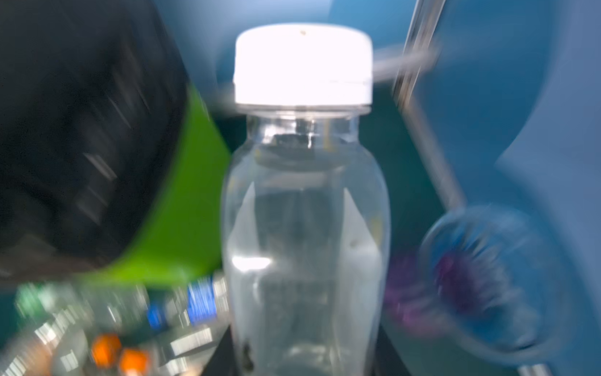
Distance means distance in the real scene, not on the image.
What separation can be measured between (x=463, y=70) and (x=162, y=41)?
0.45 meters

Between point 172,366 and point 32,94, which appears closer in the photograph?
point 32,94

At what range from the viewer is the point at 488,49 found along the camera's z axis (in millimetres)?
344

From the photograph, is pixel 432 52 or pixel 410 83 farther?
pixel 410 83

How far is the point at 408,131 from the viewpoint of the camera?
51.2cm

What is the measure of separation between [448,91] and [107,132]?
0.52 m

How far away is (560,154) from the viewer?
0.29 meters

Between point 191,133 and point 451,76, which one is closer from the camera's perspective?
point 191,133

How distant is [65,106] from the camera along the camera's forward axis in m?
0.15

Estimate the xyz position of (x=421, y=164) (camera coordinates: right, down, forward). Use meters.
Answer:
(0.235, -0.044, 0.479)

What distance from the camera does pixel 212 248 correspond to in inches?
16.04

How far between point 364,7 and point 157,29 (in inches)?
13.59

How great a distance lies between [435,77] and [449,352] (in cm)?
43.4

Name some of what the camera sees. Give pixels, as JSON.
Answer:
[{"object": "clear white-capped bottle", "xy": [303, 230]}]

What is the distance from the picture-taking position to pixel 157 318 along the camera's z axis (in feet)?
1.26

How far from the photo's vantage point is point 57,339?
370 mm

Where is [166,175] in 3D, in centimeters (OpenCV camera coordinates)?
(-14.8, -1.4, 26.5)

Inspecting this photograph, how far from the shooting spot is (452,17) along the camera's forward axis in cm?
38.9
